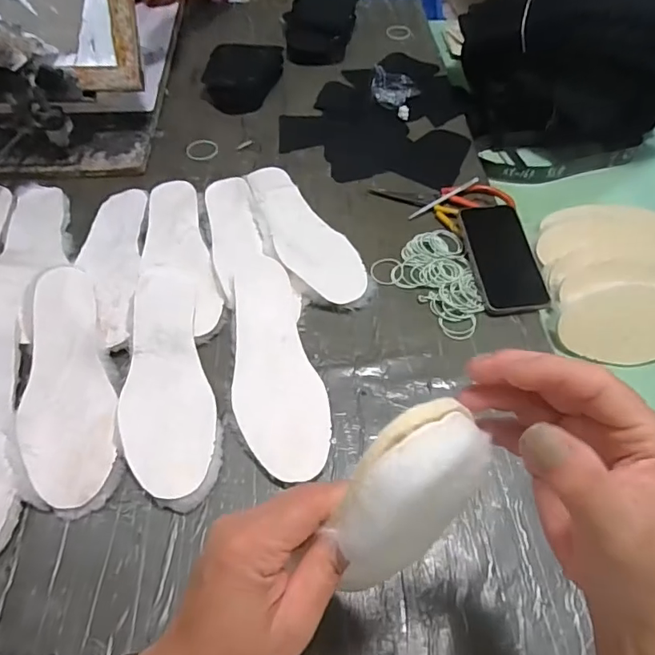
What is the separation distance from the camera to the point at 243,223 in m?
0.655

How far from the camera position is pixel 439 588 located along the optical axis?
41.4cm

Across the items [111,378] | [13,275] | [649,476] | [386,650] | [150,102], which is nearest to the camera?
[649,476]

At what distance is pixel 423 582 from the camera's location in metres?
0.416

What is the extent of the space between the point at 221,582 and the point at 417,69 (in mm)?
883

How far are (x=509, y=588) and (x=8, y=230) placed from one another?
0.703m

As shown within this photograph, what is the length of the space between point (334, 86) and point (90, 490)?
0.738 m

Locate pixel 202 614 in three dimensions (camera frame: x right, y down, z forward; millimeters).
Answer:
(-57, 130, 226)

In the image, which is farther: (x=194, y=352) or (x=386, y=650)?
(x=194, y=352)

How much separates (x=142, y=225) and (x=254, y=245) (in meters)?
0.162

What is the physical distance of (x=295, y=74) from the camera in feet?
2.968

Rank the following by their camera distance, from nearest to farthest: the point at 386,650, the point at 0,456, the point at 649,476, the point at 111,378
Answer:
the point at 649,476 → the point at 386,650 → the point at 0,456 → the point at 111,378

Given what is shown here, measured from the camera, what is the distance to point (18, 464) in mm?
461

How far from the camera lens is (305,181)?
2.382 feet

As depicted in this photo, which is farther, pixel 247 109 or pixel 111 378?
pixel 247 109

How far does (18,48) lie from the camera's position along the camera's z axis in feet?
2.043

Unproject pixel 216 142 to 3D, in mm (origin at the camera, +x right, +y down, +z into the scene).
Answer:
(-174, -289, 782)

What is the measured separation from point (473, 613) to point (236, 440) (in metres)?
0.257

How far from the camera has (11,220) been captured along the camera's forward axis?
659mm

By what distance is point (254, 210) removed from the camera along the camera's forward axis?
669 millimetres

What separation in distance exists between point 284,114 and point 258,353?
19.00 inches

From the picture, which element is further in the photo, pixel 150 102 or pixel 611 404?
pixel 150 102

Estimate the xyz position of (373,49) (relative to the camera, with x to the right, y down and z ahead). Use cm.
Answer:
(8.8, -53.1, 95.2)
